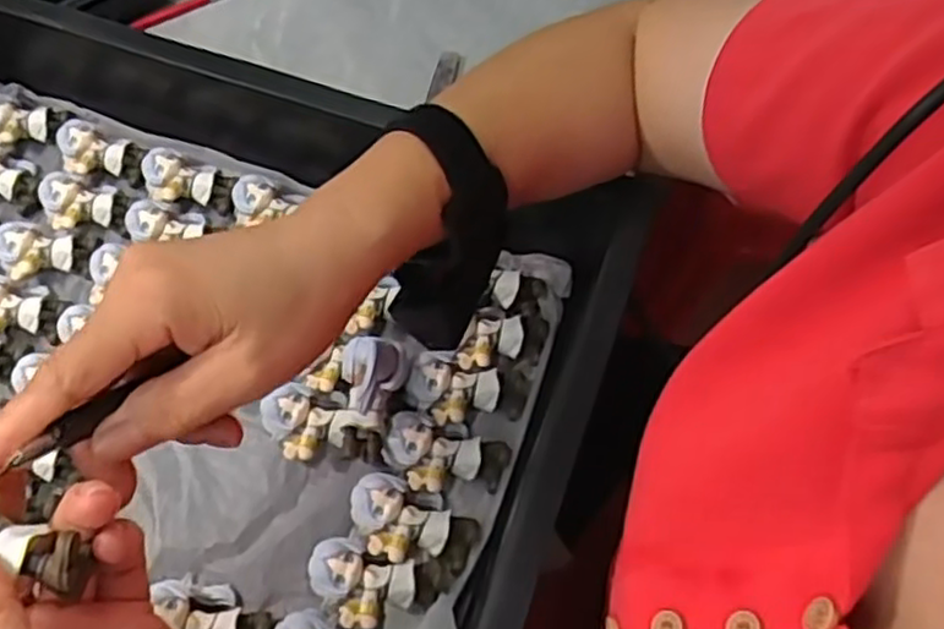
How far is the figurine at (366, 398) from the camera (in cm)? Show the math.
Edge pixels: (381, 337), (354, 456)
Physical span ≈ 6.0 cm
Span in the image = √((381 − 354)² + (456 − 337)²) = 122 px
Focal length ≈ 820 px
Distance = focal length × physical span ÷ span in the image = 820 × 6.0 ÷ 122 = 40.3 cm
